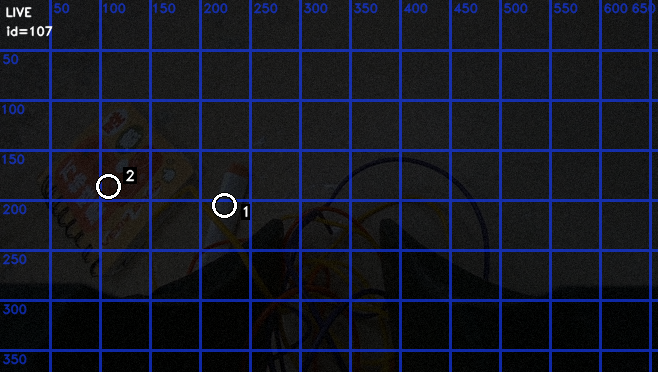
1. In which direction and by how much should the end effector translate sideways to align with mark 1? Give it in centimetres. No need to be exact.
6 centimetres to the left
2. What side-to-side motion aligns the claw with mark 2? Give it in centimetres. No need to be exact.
14 centimetres to the left
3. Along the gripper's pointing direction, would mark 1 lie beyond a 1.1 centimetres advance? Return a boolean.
True
